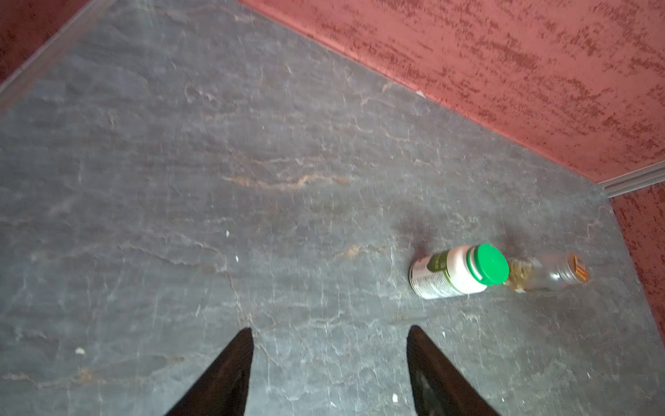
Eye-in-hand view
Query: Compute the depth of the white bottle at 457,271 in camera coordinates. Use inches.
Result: 10.2 in
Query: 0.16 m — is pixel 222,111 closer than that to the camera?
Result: no
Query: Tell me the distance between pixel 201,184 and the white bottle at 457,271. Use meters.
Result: 0.308 m
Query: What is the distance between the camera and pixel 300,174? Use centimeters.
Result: 32.8 cm
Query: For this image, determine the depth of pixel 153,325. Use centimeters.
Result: 21.8 cm
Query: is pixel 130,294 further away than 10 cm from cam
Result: yes
